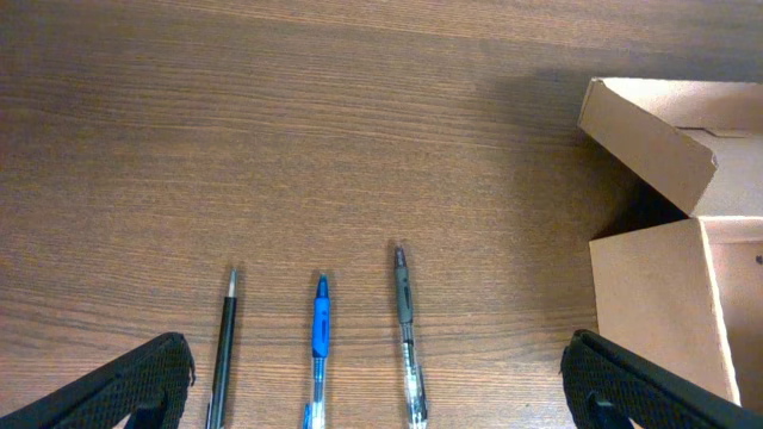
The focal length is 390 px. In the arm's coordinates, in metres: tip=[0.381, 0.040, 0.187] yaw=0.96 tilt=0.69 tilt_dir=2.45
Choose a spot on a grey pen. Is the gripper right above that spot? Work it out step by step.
Grey pen: pixel (414, 374)
Going straight down, the gripper lands at: (362, 320)
Gap right in the picture ~ 0.039 m
Gap up in the picture ~ -0.038 m
Picture right, in the arm's axes = (cos(yaw), sin(yaw)) = (cos(0.96), sin(0.96)) = (0.574, 0.819)
Picture up, in the arm's axes = (-sin(yaw), cos(yaw)) = (-0.819, 0.574)
Move = gap right * picture right + gap up * picture up = 0.039 * (0.574, 0.819) + (-0.038) * (-0.819, 0.574) = (0.054, 0.010) m
Goal = tip + move = (0.381, 0.040) + (0.054, 0.010) = (0.435, 0.050) m
Distance to move = sqrt(0.054**2 + 0.010**2) = 0.055 m
Lined up (within 0.02 m)? 0.055 >= 0.02, so no
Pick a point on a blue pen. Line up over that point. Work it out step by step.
Blue pen: pixel (322, 302)
Going straight down, the gripper lands at: (362, 320)
Gap right in the picture ~ -0.029 m
Gap up in the picture ~ 0.013 m
Picture right, in the arm's axes = (cos(yaw), sin(yaw)) = (cos(0.96), sin(0.96)) = (0.574, 0.819)
Picture up, in the arm's axes = (-sin(yaw), cos(yaw)) = (-0.819, 0.574)
Move = gap right * picture right + gap up * picture up = -0.029 * (0.574, 0.819) + 0.013 * (-0.819, 0.574) = (-0.027, -0.016) m
Goal = tip + move = (0.381, 0.040) + (-0.027, -0.016) = (0.354, 0.024) m
Distance to move = sqrt((-0.027)**2 + (-0.016)**2) = 0.031 m
Lined up already (within 0.02 m)? 0.031 >= 0.02, so no
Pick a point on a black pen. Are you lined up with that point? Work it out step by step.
Black pen: pixel (216, 409)
Going straight down, the gripper lands at: (362, 320)
Gap right in the picture ~ -0.098 m
Gap up in the picture ~ -0.059 m
Picture right, in the arm's axes = (cos(yaw), sin(yaw)) = (cos(0.96), sin(0.96)) = (0.574, 0.819)
Picture up, in the arm's axes = (-sin(yaw), cos(yaw)) = (-0.819, 0.574)
Move = gap right * picture right + gap up * picture up = -0.098 * (0.574, 0.819) + (-0.059) * (-0.819, 0.574) = (-0.008, -0.114) m
Goal = tip + move = (0.381, 0.040) + (-0.008, -0.114) = (0.373, -0.074) m
Distance to move = sqrt((-0.008)**2 + (-0.114)**2) = 0.114 m
Lined up (within 0.02 m)? 0.114 >= 0.02, so no
